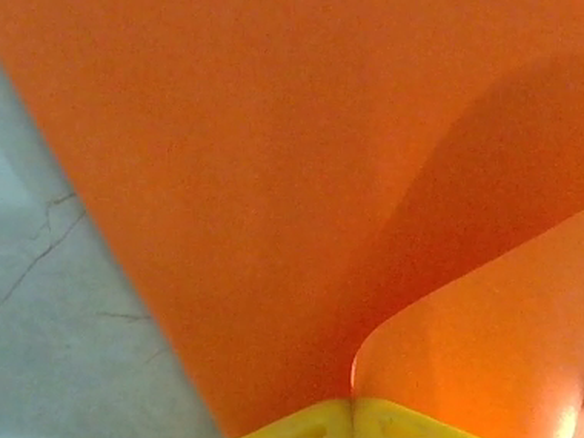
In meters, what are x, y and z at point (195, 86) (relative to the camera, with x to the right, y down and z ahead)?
(-0.013, -0.019, 0.086)

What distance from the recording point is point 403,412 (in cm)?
8.3

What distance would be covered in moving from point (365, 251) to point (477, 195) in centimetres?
2.2

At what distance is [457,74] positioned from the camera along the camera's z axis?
96 millimetres

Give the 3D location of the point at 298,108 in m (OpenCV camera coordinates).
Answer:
(0.001, -0.016, 0.089)

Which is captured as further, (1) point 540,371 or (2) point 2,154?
(1) point 540,371

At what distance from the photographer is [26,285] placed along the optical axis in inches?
3.42

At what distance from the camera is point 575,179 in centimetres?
10.5

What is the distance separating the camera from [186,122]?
8.6 cm

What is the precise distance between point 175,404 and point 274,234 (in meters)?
0.03

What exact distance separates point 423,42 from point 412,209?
0.088 feet

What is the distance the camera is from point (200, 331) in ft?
0.30

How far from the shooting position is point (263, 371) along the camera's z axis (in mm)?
94

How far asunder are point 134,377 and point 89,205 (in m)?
0.03

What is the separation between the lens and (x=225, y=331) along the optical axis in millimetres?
92

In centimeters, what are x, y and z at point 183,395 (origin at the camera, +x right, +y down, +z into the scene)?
(-1.6, 2.7, 9.5)

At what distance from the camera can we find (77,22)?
0.275 ft

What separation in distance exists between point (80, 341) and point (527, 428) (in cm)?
7.6

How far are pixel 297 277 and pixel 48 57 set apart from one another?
46 mm
